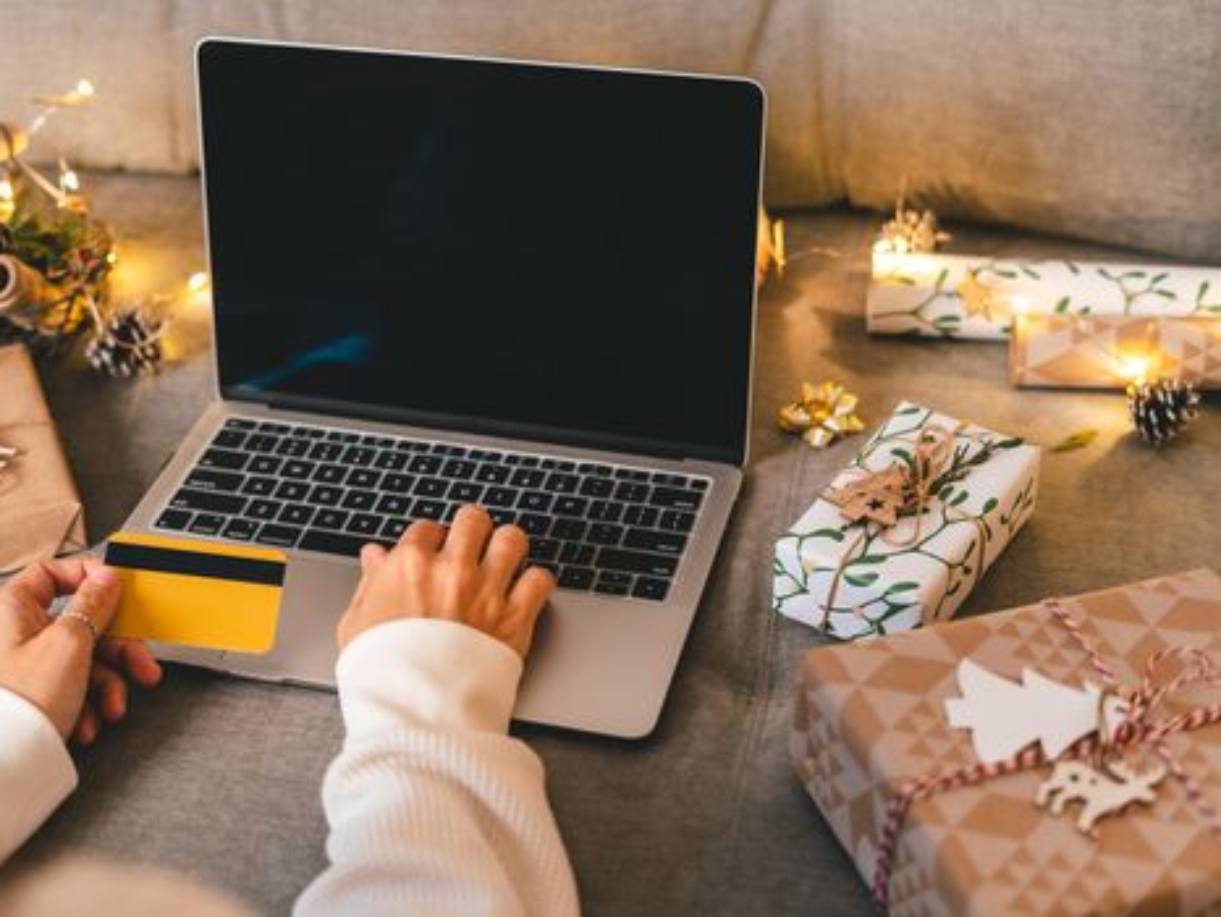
The Euclidean distance from the white knit sweater sleeve at pixel (3, 766) to the laptop at pixel (475, 344) measures 0.34 m.
Measured from the camera, the white knit sweater sleeve at pixel (3, 766) is 1.05 m away.
The distance between the lens and the laptop is 1.25 m.
